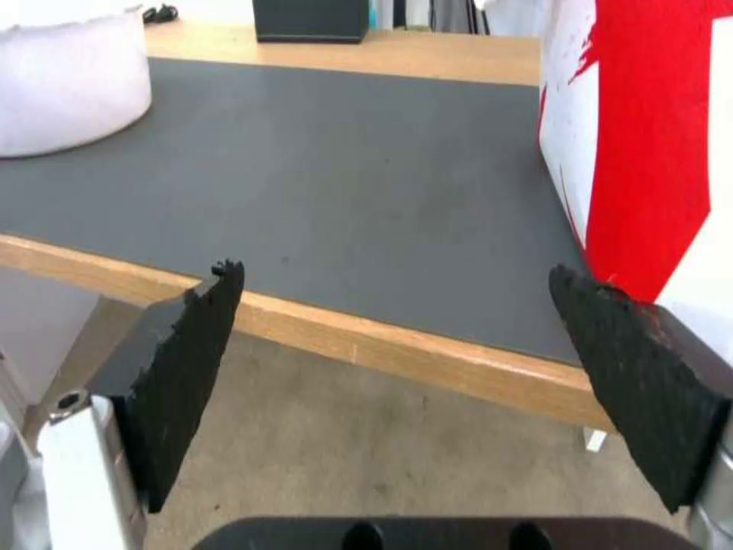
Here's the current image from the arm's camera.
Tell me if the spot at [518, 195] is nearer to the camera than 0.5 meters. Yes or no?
Yes
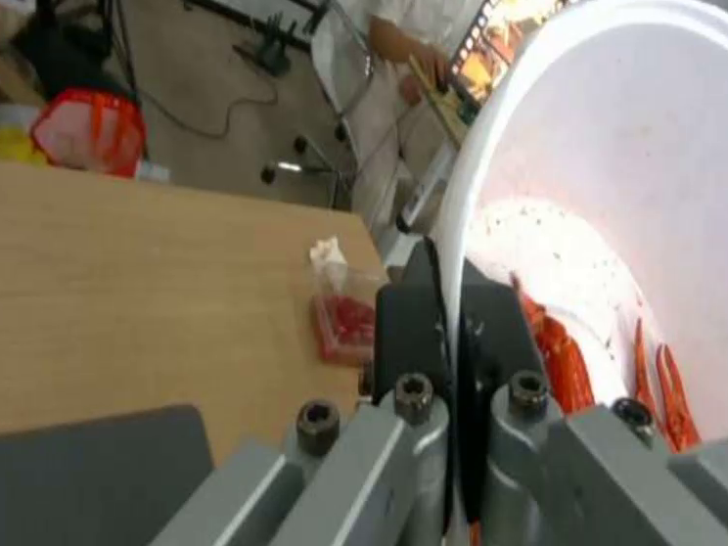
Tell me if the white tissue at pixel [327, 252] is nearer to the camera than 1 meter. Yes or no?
Yes
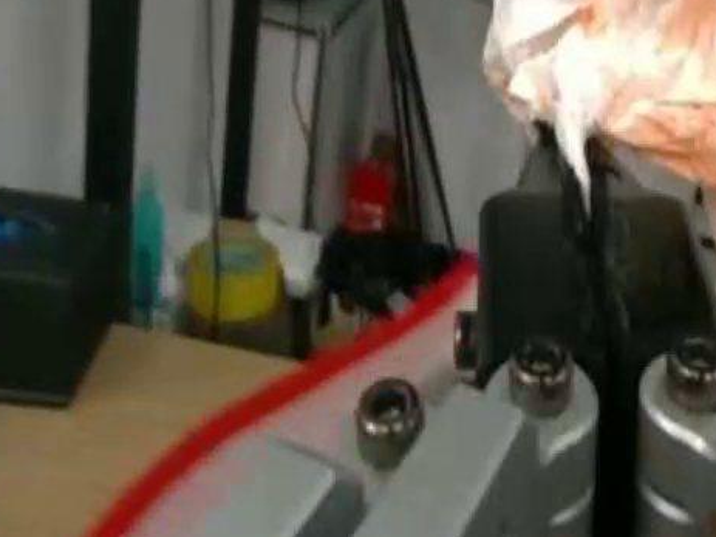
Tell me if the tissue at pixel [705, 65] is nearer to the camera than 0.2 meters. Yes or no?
Yes
